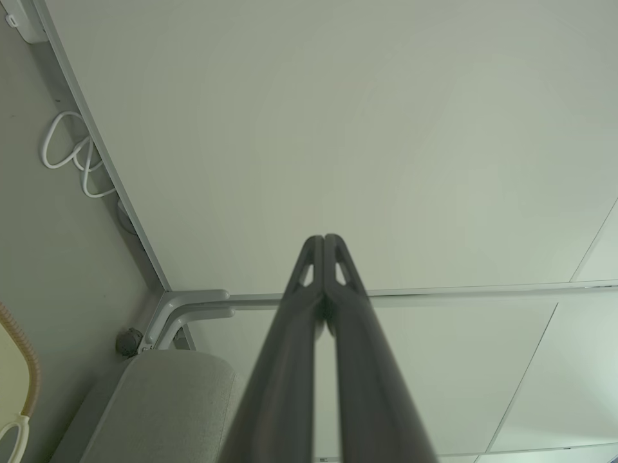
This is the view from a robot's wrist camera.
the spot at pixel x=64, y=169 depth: 0.673 metres
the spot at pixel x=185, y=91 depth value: 0.607 metres
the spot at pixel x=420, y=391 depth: 1.165 metres
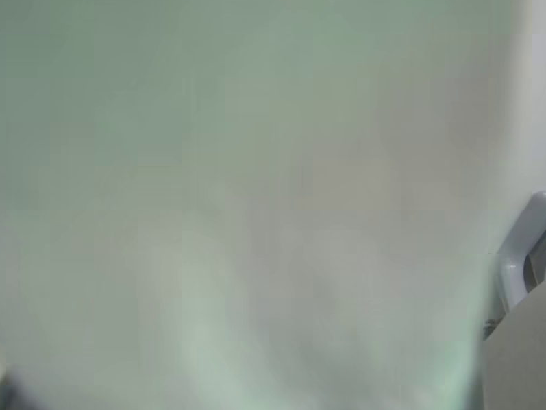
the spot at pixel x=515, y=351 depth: 0.437 metres
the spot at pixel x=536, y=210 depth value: 0.656 metres
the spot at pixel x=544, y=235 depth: 0.696 metres
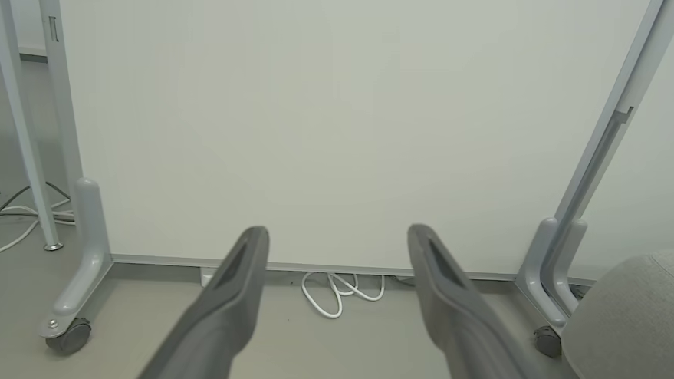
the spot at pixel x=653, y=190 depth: 0.809 metres
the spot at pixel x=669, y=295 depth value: 0.471 metres
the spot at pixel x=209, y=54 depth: 0.619 metres
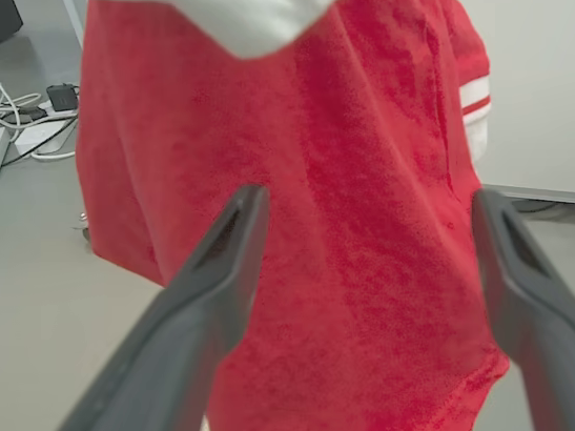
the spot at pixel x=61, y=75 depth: 1.689 metres
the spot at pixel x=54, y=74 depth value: 1.715 metres
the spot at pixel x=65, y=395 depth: 0.723 metres
